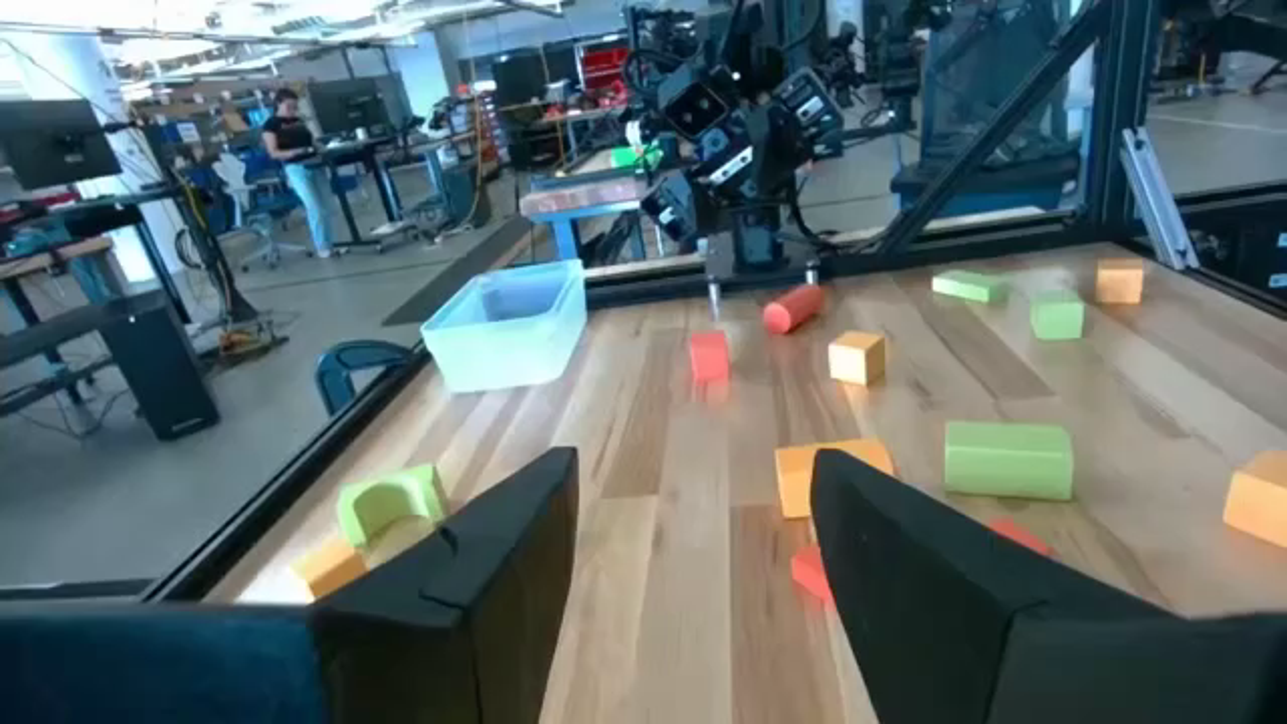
If the orange brick @ (1257, 489) were picked up and set down at the light green block @ (1008, 459), it would have traveled across the image to the left.
To get the green brick @ (1056, 304) to the position of the light green block @ (1008, 459), move it in camera terms 12.3 cm left, 9.6 cm down and 15.4 cm back.
the depth move for the green brick @ (1056, 304) to reach the orange brick @ (1257, 489), relative to the camera, is closer
